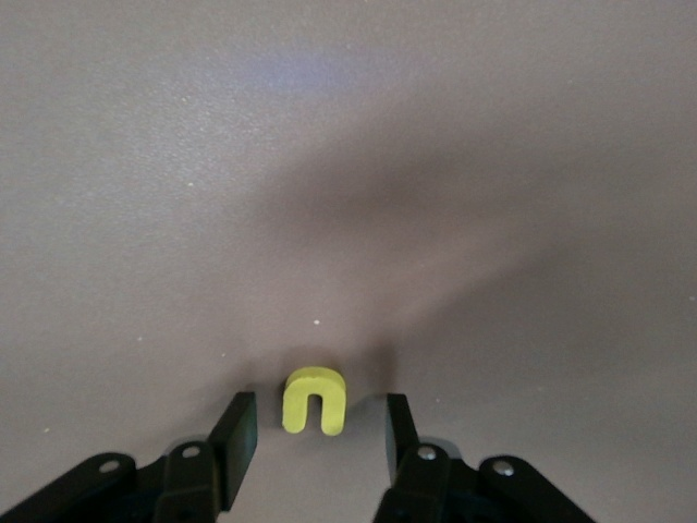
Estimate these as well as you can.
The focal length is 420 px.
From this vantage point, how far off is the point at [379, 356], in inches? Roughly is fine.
Roughly 6 in from the viewpoint.
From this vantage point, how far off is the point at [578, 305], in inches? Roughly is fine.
Roughly 6 in from the viewpoint.
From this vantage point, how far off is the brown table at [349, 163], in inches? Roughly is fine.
Roughly 6 in from the viewpoint.
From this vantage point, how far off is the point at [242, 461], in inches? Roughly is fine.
Roughly 6 in from the viewpoint.
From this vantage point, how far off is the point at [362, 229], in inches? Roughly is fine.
Roughly 6 in from the viewpoint.
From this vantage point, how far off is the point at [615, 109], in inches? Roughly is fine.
Roughly 5 in from the viewpoint.
